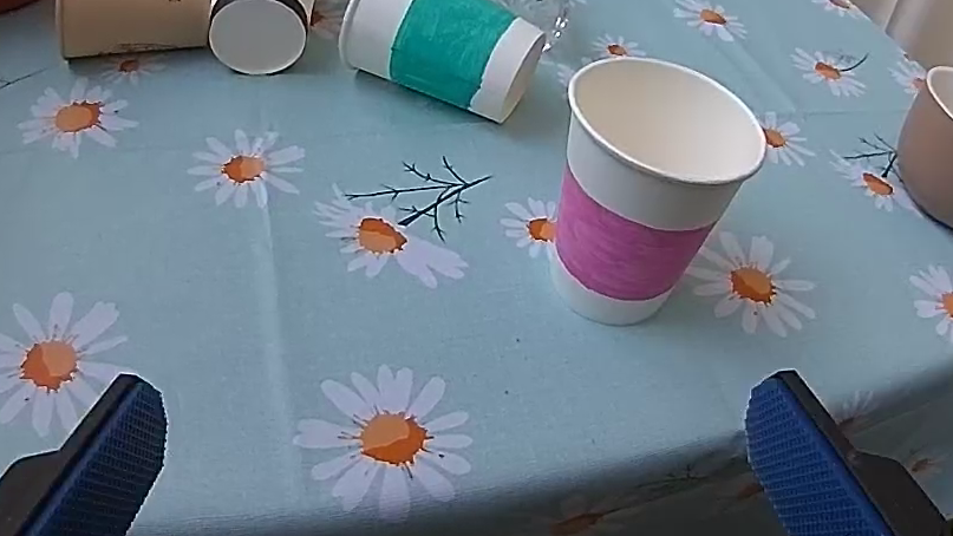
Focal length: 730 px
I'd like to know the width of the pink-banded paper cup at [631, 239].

62 millimetres.

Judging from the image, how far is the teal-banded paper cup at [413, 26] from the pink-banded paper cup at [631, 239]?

165 millimetres.

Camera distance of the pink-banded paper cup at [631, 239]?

261 millimetres.

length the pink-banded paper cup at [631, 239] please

104 millimetres.

